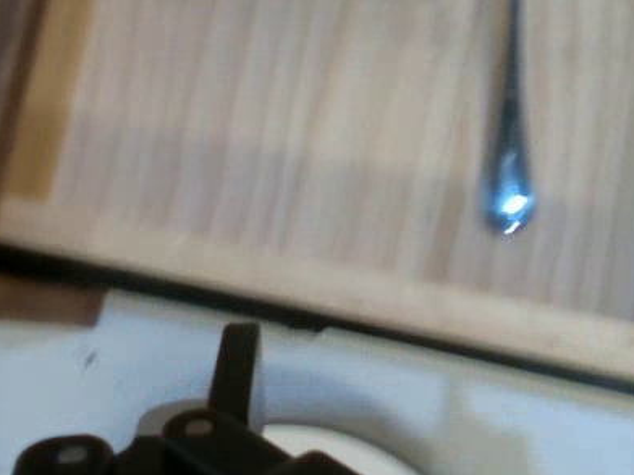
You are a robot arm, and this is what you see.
(1) Could you figure out which of point [440, 272] and point [46, 459] is farther away?
Solution: point [440, 272]
(2) Report the depth value at point [105, 296]. Give it in centimeters.
Solution: ~44.4 cm
(3) Quick check: how far is point [54, 244] from point [81, 180] in centimeters?
Solution: ~10.5 cm
(4) Estimate the camera's range to point [571, 249]. Give it in centimeters.
Solution: ~39.8 cm
(5) Camera distance of point [54, 244] in centimeters?
Solution: ~32.7 cm
(6) distance camera point [81, 180]
Give it in centimeters.
Solution: ~42.7 cm
